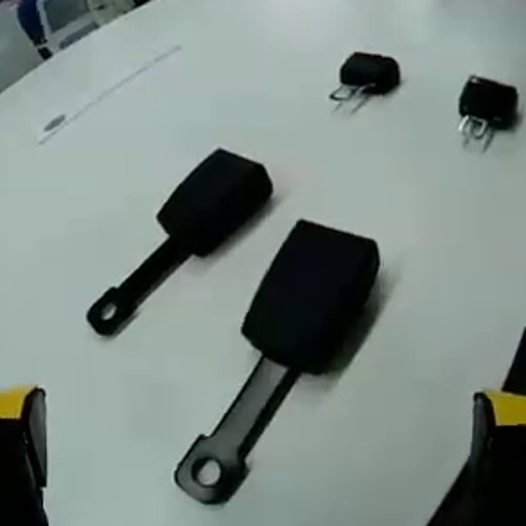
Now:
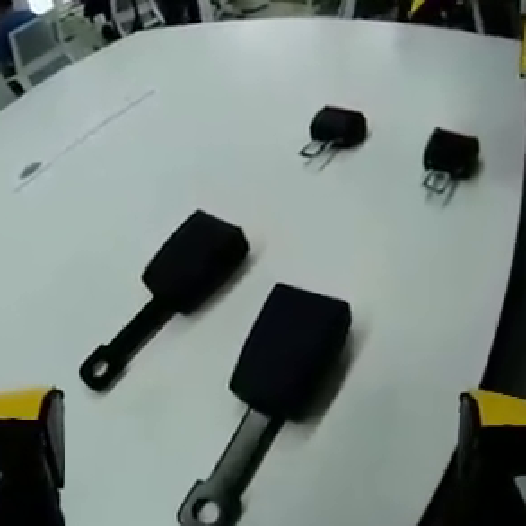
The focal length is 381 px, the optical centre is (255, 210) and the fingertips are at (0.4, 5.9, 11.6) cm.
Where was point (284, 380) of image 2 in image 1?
[302, 328]
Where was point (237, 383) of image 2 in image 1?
[250, 328]
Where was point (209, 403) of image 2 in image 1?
[218, 348]
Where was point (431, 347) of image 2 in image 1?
[467, 298]
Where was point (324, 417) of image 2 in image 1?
[346, 369]
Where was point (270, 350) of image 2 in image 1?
[288, 294]
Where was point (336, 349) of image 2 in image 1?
[362, 295]
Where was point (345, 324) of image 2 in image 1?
[372, 266]
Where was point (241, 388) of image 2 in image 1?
[254, 334]
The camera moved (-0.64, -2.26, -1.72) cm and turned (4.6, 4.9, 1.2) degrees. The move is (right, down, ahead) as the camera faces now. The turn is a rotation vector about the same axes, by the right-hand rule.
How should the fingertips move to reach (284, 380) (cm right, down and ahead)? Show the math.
In image 1: (302, 328)
Lens distortion: too large to triangulate
Estimated depth ≈ 18.8 cm
Right of the camera ≈ 1.5 cm
Down from the camera ≈ 9.0 cm
Offset = (right, down, depth) - fingertips = (1.5, 9.0, 18.8) - (0.4, 5.9, 11.6) = (1.1, 3.1, 7.2) cm
Between the fingers? no
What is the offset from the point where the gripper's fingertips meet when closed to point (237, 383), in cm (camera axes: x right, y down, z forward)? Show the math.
In image 1: (250, 328)
Lens distortion: too large to triangulate
Estimated depth ≈ 19.7 cm
Right of the camera ≈ -1.0 cm
Down from the camera ≈ 9.6 cm
Offset = (right, down, depth) - fingertips = (-1.0, 9.6, 19.7) - (0.4, 5.9, 11.6) = (-1.4, 3.7, 8.1) cm
Between the fingers? no
